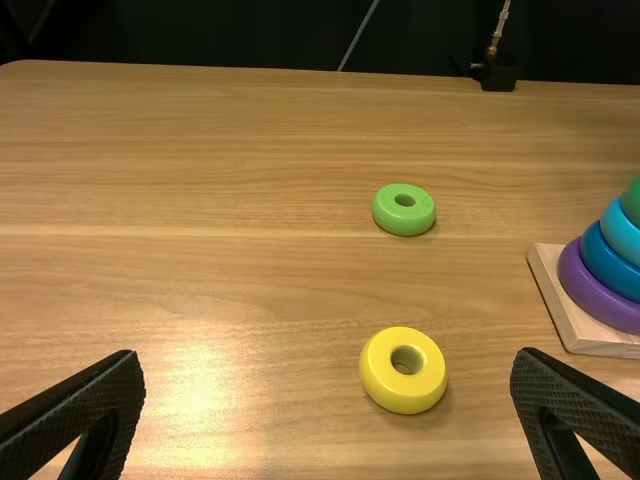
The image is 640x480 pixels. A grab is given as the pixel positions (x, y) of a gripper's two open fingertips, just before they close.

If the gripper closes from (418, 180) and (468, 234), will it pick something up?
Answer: No

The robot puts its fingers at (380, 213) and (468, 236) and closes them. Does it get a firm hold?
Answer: No

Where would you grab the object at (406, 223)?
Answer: [[359, 206], [445, 225]]

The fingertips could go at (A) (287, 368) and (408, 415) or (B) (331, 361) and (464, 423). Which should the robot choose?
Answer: B

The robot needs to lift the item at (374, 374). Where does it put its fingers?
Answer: [[343, 351], [461, 405]]

